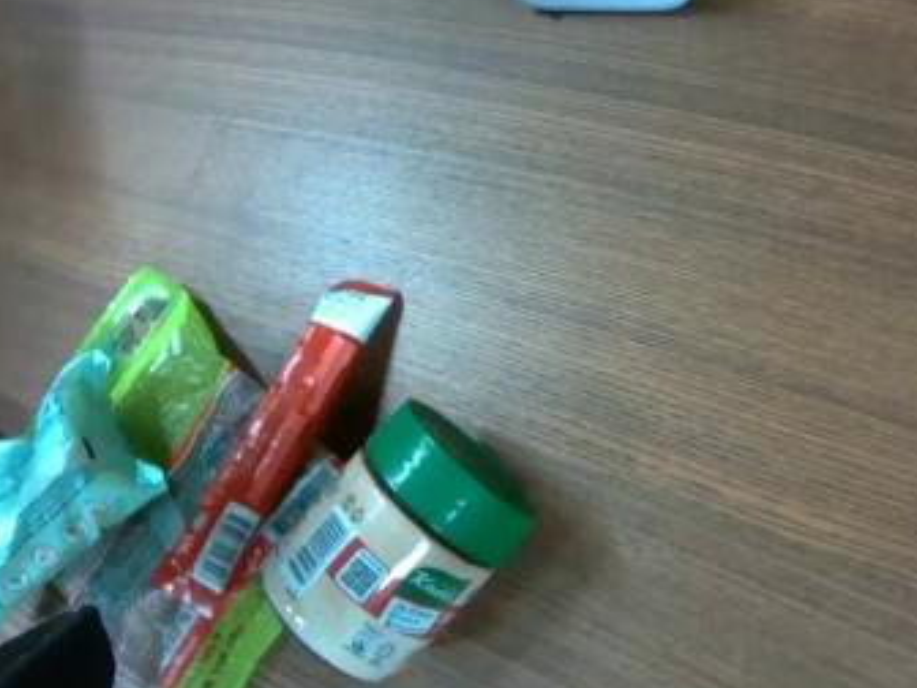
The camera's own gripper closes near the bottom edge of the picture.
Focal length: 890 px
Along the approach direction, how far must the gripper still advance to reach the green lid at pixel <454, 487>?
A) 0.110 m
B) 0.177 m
B) 0.177 m
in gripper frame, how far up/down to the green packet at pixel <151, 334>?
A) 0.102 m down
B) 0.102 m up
A) 0.102 m down
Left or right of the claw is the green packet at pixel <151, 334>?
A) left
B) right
A) left
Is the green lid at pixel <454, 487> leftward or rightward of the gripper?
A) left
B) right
A) left
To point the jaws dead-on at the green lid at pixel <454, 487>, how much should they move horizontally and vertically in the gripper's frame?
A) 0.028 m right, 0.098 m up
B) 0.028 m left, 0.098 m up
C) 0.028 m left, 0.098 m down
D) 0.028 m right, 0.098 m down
C) 0.028 m left, 0.098 m down
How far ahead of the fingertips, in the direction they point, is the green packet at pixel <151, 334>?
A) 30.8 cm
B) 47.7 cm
A) 30.8 cm
